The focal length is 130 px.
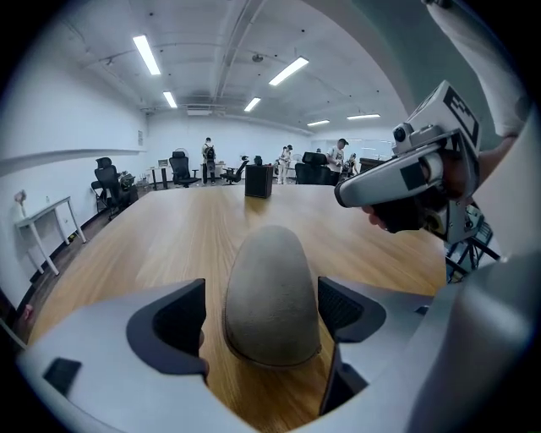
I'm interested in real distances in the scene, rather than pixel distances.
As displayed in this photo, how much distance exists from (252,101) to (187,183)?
10.875ft

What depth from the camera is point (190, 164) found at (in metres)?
4.660

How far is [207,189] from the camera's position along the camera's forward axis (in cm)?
55.0

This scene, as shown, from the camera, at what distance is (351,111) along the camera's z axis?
3928mm

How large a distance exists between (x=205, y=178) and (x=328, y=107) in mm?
5876

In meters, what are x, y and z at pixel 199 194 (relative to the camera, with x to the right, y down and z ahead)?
(-0.283, -0.090, 0.481)

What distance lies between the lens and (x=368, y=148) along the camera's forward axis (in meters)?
3.936

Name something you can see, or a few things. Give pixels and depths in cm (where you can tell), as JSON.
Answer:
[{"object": "box", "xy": [259, 181], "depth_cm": 44.6}, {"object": "case", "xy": [270, 287]}]

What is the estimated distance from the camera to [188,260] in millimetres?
167

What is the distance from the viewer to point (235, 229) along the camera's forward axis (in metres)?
0.261

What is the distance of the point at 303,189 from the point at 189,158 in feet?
18.635

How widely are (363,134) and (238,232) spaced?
6.377m

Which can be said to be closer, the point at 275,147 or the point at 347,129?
the point at 347,129

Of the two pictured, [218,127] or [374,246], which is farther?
[218,127]

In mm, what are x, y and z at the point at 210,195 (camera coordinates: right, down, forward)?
(-224, -79, 470)

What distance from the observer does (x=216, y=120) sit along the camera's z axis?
448.1 centimetres

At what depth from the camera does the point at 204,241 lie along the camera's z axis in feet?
0.703
